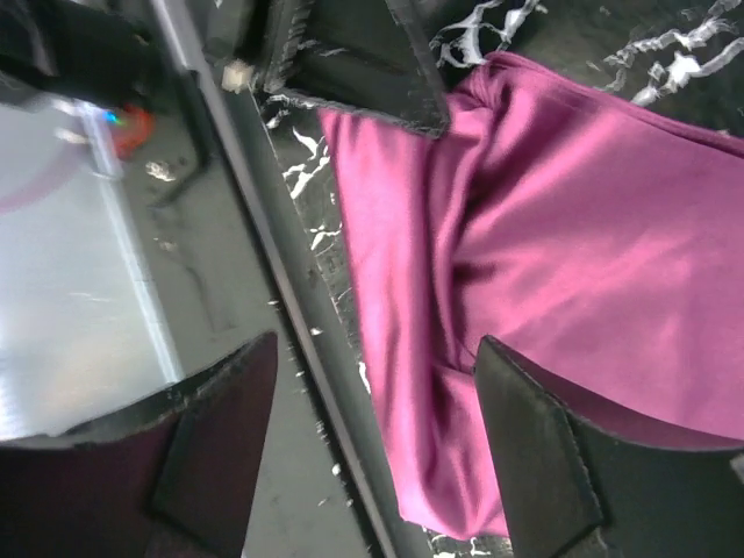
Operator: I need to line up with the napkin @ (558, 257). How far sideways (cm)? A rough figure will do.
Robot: right by 8
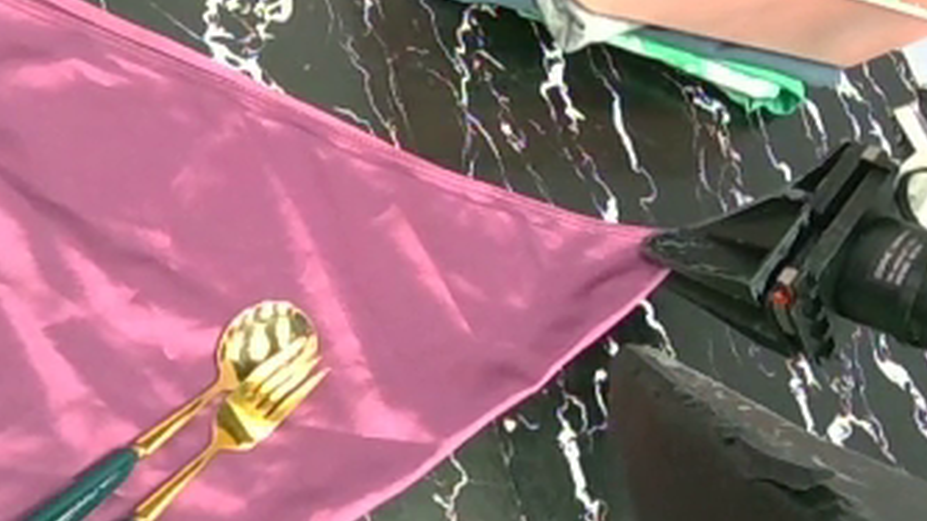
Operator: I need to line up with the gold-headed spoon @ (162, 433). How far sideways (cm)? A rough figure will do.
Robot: left by 6
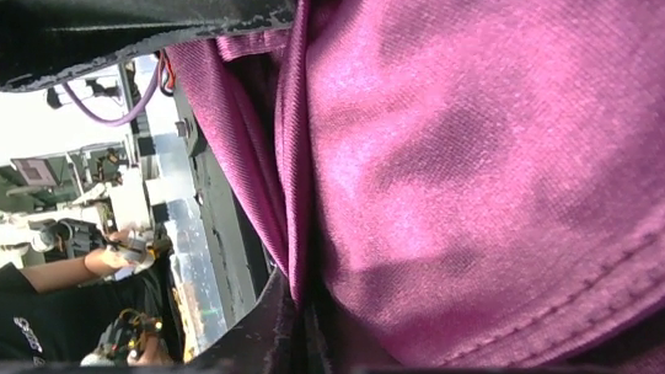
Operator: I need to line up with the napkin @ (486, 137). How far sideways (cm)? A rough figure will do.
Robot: right by 3
